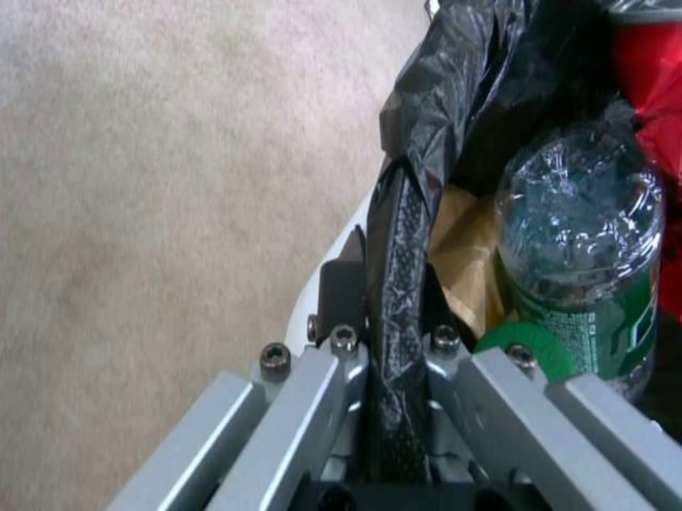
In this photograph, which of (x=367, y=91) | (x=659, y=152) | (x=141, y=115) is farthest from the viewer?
(x=367, y=91)

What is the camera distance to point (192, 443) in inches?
2.67

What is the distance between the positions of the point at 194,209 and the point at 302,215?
20.5 centimetres

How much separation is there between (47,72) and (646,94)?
2.351 ft

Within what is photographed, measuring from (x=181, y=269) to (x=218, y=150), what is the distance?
195 millimetres

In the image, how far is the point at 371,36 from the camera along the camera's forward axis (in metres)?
1.08

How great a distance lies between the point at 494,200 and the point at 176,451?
0.15 meters

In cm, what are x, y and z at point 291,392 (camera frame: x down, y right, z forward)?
(2.3, -1.1, 7.6)

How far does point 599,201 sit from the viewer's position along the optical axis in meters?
0.14

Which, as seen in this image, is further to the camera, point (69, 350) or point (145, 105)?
point (145, 105)

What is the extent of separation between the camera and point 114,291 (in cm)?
47.7

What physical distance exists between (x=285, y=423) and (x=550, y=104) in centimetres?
14.5

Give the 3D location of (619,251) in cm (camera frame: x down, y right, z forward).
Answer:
(-0.1, 10.6, 13.0)

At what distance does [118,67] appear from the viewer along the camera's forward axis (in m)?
0.59

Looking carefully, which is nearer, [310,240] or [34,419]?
[34,419]

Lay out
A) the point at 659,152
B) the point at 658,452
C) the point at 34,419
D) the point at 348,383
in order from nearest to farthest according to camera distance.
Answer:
1. the point at 658,452
2. the point at 348,383
3. the point at 659,152
4. the point at 34,419

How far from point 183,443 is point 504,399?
0.07 meters

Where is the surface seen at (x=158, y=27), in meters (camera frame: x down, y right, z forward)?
(-0.334, -0.354, 0.666)

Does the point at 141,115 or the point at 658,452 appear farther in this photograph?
the point at 141,115

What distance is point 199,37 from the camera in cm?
71.3

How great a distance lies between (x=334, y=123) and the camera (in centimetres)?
83.9

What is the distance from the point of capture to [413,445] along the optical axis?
0.08 m

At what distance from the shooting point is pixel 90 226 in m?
0.49
